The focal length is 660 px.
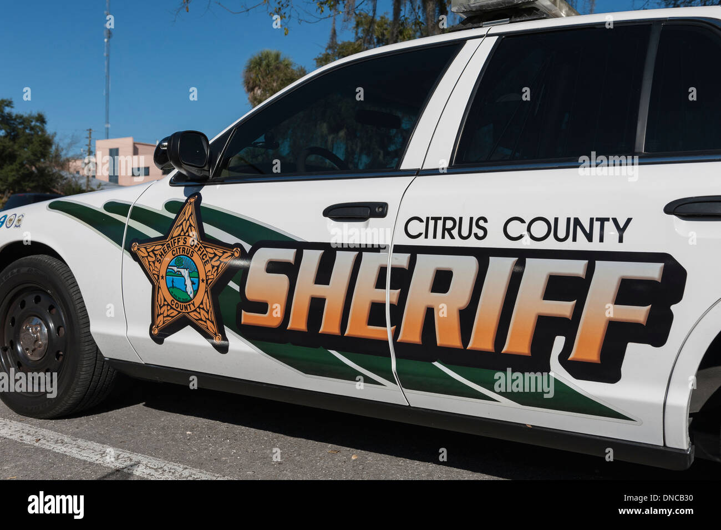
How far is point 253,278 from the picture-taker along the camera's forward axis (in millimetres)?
2664

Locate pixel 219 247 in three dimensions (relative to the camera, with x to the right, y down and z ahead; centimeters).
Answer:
(-59, -7, 278)

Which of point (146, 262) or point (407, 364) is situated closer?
point (407, 364)

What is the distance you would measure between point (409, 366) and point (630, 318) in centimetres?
77

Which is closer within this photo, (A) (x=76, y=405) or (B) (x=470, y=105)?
(B) (x=470, y=105)

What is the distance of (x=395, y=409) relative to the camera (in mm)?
2453

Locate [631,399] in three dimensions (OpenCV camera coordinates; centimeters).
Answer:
(81, 40, 197)

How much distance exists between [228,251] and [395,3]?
7.74 meters

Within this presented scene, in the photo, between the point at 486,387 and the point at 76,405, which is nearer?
the point at 486,387

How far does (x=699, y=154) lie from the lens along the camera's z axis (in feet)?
6.42

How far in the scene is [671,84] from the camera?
2.15 metres

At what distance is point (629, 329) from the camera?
196 cm

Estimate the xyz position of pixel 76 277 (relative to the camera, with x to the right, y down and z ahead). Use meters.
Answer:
(-1.40, 0.06, 3.24)

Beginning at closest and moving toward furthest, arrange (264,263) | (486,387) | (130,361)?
(486,387)
(264,263)
(130,361)

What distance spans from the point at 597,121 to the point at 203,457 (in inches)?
85.4

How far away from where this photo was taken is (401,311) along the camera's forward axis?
7.66 ft

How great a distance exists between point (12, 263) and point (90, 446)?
1122 mm

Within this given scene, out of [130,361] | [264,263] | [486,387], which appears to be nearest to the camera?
[486,387]

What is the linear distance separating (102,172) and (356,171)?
57541 millimetres

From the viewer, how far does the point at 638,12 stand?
90.8 inches

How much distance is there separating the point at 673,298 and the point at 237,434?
2206mm

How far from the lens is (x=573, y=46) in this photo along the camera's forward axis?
241 centimetres

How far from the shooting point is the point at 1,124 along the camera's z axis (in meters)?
38.4
